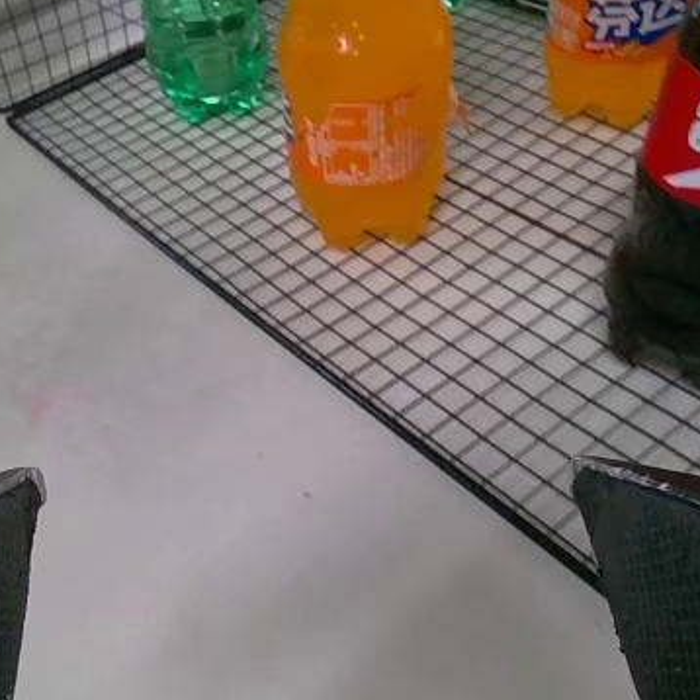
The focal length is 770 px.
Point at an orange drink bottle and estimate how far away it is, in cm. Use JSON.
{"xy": [364, 45], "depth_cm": 24.7}
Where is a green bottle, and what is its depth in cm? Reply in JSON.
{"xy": [204, 26], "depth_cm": 35.0}
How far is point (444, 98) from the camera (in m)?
0.277
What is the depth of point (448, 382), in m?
0.258
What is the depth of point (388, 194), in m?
0.288
